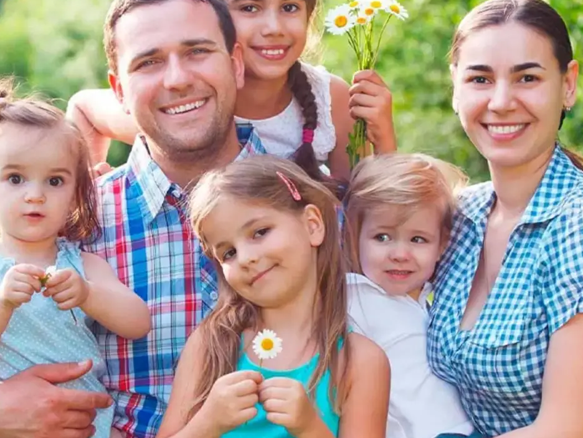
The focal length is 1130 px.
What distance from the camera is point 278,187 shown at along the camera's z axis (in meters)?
3.23

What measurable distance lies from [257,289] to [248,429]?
1.29 feet

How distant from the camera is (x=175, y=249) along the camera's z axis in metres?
3.81

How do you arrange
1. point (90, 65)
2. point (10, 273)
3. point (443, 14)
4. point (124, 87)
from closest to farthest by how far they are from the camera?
1. point (10, 273)
2. point (124, 87)
3. point (443, 14)
4. point (90, 65)

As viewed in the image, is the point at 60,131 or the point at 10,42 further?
the point at 10,42

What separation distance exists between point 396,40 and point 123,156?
12.7 ft

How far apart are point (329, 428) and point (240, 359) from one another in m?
0.35

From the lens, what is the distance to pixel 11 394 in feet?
11.1

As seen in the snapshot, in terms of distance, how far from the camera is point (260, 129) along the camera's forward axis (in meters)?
4.46

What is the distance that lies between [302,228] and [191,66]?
88 centimetres

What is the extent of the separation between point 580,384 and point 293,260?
87 centimetres

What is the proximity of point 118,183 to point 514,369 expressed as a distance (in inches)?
60.1

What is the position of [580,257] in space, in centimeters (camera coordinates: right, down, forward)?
(81, 11, 317)

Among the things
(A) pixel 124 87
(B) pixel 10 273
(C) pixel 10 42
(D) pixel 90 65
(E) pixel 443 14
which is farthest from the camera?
(C) pixel 10 42

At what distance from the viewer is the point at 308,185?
10.9ft

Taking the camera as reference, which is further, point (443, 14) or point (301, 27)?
point (443, 14)

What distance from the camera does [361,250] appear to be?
3.68m

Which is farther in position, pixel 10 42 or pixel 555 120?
pixel 10 42

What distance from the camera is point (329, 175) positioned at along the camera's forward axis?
4.24 meters

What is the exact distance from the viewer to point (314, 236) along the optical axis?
3.28 metres

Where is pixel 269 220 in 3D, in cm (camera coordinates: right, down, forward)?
(-6, 0, 318)

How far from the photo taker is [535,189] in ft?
11.5

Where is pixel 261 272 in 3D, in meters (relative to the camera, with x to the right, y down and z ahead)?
(-0.08, 0.15, 3.17)
